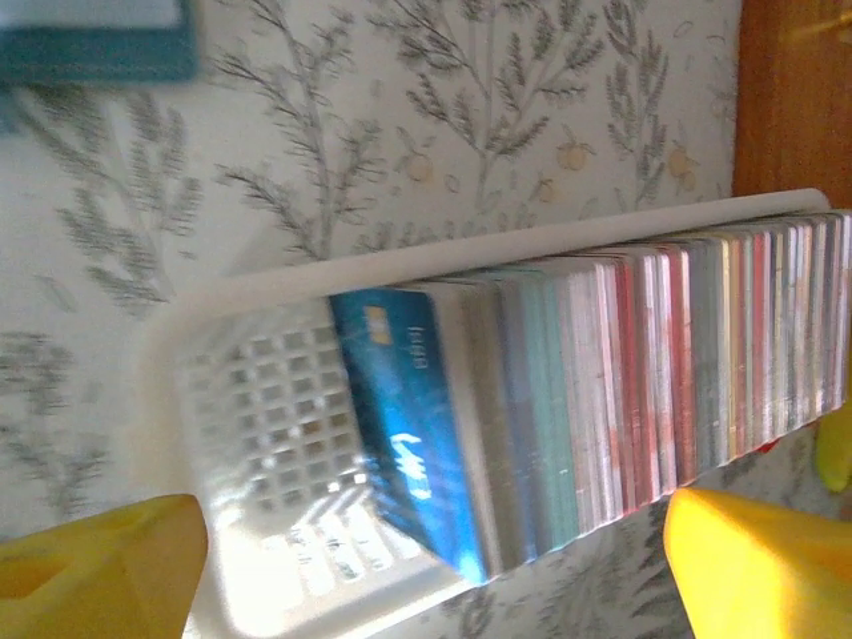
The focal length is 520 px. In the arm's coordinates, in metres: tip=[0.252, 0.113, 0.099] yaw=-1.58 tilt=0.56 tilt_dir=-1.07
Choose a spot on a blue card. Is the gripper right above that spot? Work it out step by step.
Blue card: at (401, 426)
Where the gripper would land: (306, 391)
Error right in the picture ≈ 0.019 m
Error up in the picture ≈ -0.005 m
Picture right, in the arm's axes = (cos(yaw), sin(yaw)) = (cos(-1.58), sin(-1.58)) = (-0.009, -1.000)
Picture up, in the arm's axes = (-sin(yaw), cos(yaw)) = (1.000, -0.009)
Move = error right × picture right + error up × picture up = 0.019 × (-0.009, -1.000) + (-0.005) × (1.000, -0.009) = (-0.005, -0.019) m
Goal = tip + move = (0.252, 0.113) + (-0.005, -0.019) = (0.247, 0.094) m
Length of the move = √((-0.005)² + (-0.019)²) = 0.01965 m
Lined up (within 0.02 m)? 0.01965 < 0.02, so yes
